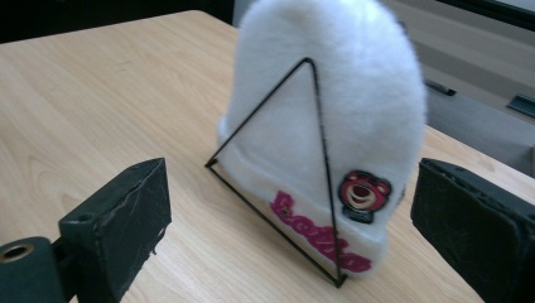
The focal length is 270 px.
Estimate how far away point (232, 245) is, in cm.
26.1
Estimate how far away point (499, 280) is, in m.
0.06
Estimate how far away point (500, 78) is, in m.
1.11
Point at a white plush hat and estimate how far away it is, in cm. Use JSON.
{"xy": [345, 33], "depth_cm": 16.5}
